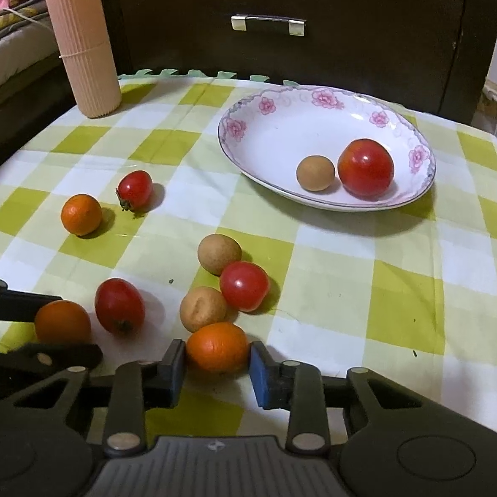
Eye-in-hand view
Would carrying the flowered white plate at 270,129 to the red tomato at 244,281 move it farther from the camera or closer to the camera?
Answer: Closer.
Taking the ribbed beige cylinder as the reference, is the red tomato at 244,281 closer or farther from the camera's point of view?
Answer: Closer.
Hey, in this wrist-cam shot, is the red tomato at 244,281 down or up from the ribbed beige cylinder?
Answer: Down.
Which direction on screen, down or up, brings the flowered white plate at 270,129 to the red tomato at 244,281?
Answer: Down.
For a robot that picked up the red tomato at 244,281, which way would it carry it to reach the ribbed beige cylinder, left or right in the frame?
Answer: Left.
